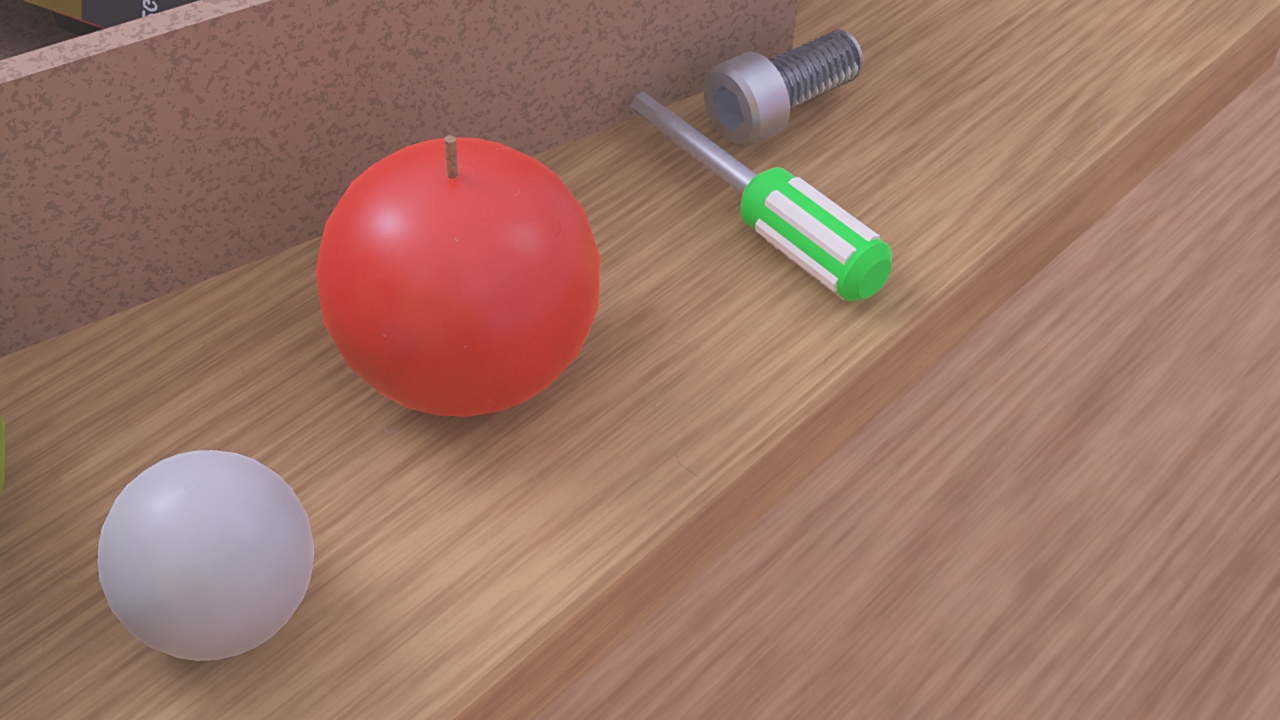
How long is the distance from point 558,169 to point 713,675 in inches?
26.81

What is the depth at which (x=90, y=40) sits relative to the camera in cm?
36.2

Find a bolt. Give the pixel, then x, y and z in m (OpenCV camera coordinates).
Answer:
(776, 85), at (0.038, -0.077, 0.448)

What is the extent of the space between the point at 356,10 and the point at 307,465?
112 mm

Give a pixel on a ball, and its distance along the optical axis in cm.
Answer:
[205, 555], 30.7 cm

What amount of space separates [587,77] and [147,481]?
0.188 meters

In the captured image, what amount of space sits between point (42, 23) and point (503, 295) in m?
0.231

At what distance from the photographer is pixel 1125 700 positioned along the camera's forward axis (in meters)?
1.070

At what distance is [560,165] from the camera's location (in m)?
0.454

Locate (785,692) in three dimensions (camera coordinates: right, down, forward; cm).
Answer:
(9.7, 22.3, 106.7)

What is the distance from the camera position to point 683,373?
39.8 centimetres

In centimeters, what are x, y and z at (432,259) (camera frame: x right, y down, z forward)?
(-4.5, -2.2, 34.3)

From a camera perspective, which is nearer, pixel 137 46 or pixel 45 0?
pixel 137 46

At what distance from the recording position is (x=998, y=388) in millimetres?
1272

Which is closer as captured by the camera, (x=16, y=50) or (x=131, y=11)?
(x=131, y=11)

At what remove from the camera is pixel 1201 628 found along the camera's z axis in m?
1.113

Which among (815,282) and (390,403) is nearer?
(390,403)

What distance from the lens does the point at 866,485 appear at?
1197 mm

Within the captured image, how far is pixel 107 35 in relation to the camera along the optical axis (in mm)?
363
